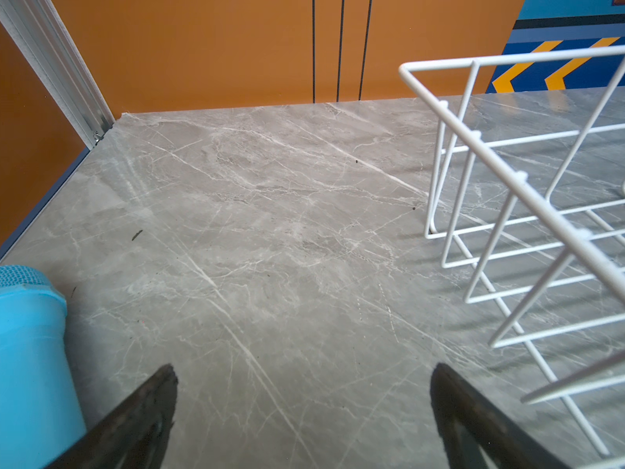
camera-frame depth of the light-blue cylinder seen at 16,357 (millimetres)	131
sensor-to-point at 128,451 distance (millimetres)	69
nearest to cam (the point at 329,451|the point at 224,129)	point at 329,451
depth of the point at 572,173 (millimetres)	278
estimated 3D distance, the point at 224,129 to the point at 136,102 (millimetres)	172
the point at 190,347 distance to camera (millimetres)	171
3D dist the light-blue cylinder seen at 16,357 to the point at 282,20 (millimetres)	399
